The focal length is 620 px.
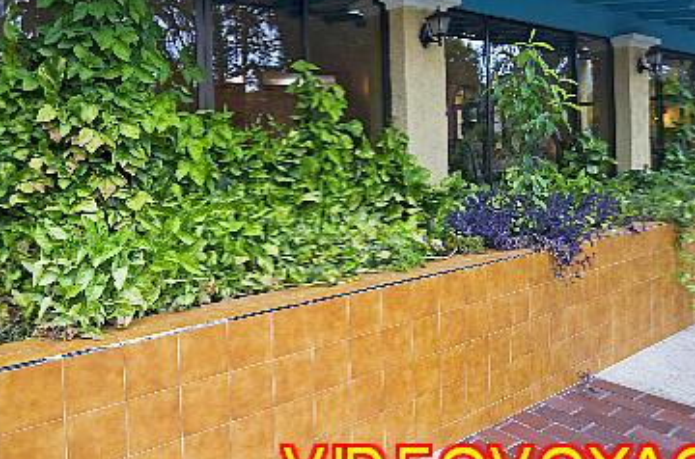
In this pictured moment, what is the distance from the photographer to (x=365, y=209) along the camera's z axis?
150 inches

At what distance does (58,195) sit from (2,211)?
236mm

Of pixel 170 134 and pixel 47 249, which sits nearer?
pixel 47 249

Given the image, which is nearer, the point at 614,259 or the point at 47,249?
the point at 47,249

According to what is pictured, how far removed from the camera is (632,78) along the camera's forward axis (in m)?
6.69

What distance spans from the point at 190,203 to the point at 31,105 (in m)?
0.86

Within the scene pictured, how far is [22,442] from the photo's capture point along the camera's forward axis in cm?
180

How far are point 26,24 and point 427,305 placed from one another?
7.97ft

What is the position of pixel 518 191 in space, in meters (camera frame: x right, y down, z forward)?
(1.10, -0.26, 4.09)

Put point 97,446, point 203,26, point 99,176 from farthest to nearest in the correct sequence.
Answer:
point 203,26, point 99,176, point 97,446

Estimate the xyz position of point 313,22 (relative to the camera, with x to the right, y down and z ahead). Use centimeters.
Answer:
(-23, -143, 411)

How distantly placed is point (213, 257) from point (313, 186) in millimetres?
1141

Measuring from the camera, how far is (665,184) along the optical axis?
18.8 ft

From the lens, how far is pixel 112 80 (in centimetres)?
296

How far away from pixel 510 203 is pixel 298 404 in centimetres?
205

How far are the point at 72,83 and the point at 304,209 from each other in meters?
1.39

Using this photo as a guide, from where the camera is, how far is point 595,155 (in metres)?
6.06

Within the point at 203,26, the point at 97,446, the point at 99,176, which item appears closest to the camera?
the point at 97,446

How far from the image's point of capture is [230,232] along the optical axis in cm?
279

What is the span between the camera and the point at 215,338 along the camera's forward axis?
86.0 inches

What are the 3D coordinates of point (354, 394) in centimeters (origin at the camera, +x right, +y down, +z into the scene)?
(2, 67, 264)

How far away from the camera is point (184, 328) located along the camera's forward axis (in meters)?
2.11

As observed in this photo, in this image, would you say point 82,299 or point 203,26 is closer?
point 82,299
